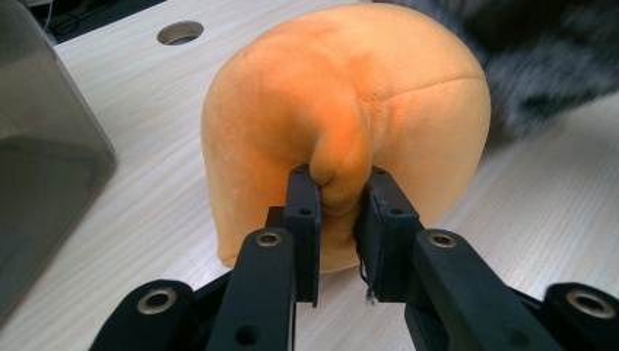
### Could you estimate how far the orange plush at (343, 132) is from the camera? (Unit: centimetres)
8.0

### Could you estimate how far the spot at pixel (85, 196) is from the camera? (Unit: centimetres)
20.6

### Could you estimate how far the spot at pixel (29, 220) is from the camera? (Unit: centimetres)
17.2

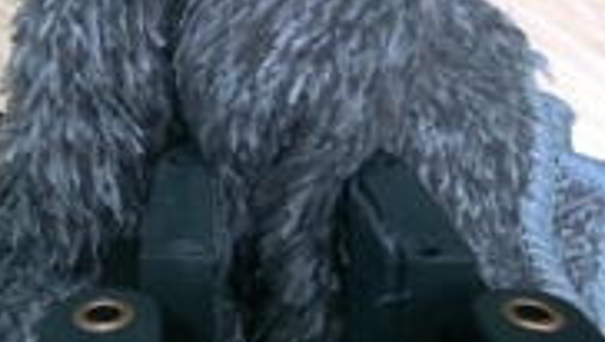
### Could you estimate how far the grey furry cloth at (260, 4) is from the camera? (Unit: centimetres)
9.0

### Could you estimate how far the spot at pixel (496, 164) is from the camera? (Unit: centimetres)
11.4

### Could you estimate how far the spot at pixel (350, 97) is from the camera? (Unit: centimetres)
9.0

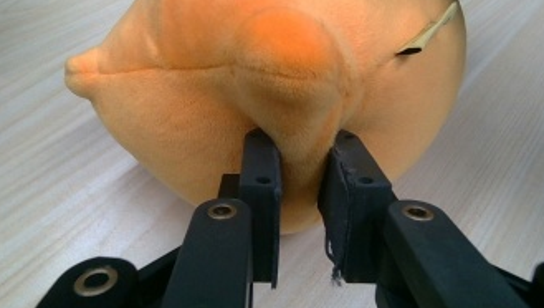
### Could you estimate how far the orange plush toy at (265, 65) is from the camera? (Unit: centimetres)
7.7

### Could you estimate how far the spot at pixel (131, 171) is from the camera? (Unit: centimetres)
17.4

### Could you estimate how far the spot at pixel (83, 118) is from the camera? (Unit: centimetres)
18.6

